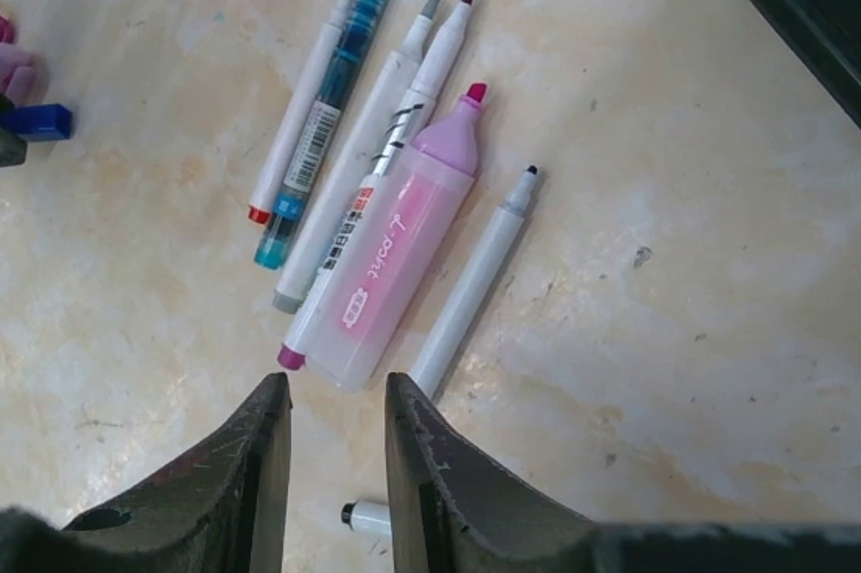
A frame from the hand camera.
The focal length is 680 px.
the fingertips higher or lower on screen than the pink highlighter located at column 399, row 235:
Lower
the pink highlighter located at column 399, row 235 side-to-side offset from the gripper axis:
1.7 cm right
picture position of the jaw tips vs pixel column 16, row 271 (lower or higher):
Lower
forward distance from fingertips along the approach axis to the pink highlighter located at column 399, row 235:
6.4 cm
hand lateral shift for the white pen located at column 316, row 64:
0.9 cm left
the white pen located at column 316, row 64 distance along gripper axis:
12.5 cm
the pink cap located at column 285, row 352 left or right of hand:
Left
